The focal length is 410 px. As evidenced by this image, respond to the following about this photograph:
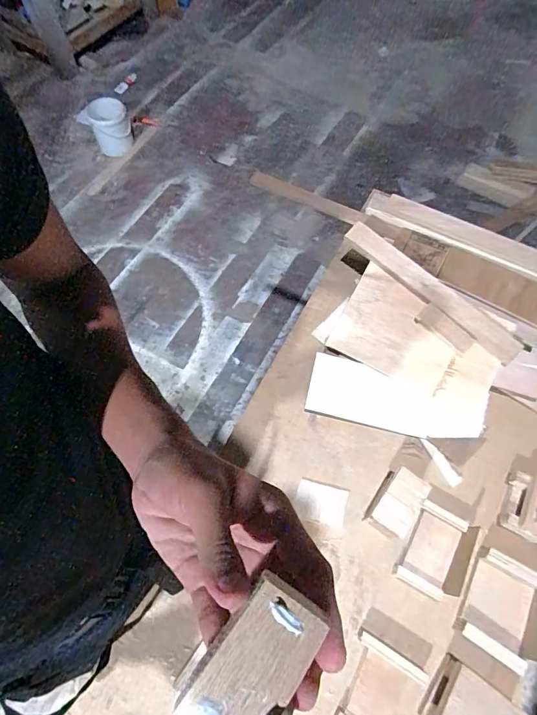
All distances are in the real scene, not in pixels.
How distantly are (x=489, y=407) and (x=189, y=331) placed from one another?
3.977 feet

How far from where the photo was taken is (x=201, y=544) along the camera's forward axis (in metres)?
0.209

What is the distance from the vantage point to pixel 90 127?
6.479ft

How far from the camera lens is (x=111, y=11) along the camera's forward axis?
2.164 metres

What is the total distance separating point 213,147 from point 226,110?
0.933 feet

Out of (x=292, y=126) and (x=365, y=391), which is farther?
(x=292, y=126)

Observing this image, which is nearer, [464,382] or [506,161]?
[464,382]

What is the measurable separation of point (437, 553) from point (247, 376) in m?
1.029

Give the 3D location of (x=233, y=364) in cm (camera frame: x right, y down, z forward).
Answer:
(-13.3, 2.9, 159.2)

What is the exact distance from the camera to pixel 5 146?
31.9 cm

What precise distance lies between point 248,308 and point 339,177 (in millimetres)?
840

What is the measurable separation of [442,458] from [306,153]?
71.01 inches

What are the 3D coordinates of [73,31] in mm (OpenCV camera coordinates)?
(-985, -1648, 2086)

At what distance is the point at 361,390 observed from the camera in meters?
0.706

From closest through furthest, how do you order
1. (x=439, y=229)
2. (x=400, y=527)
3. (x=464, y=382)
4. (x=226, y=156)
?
1. (x=400, y=527)
2. (x=464, y=382)
3. (x=439, y=229)
4. (x=226, y=156)

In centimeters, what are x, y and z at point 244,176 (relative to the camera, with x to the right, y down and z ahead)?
(-11.6, -86.1, 196.8)

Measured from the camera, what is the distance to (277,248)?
1.780 metres

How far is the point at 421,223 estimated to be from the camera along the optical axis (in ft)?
2.676

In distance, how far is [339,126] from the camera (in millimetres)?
2108

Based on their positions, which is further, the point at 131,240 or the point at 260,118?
the point at 260,118

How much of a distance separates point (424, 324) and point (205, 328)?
1.091 metres

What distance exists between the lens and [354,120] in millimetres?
2125

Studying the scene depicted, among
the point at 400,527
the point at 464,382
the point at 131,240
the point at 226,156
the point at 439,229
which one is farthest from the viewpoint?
the point at 226,156
